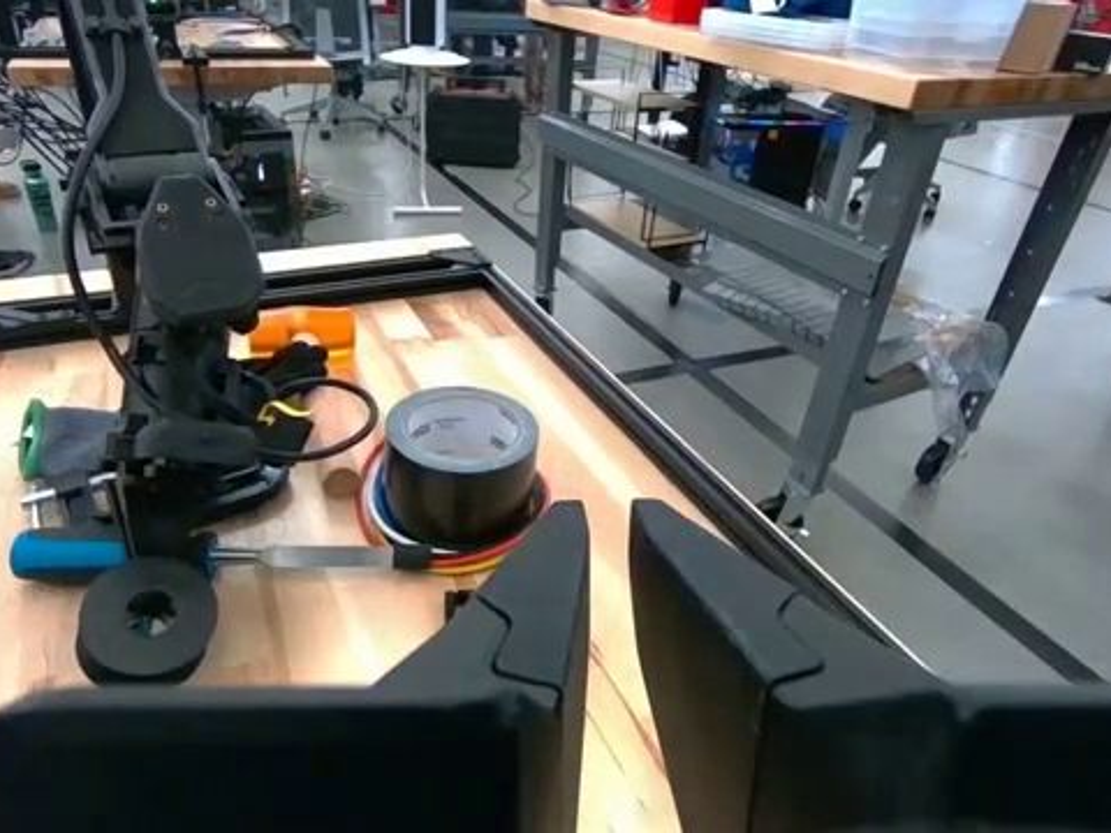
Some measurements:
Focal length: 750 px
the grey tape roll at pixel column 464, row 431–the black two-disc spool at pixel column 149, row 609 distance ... 223 mm.
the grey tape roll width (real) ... 100 mm.
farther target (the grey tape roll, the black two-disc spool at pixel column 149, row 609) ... The grey tape roll.
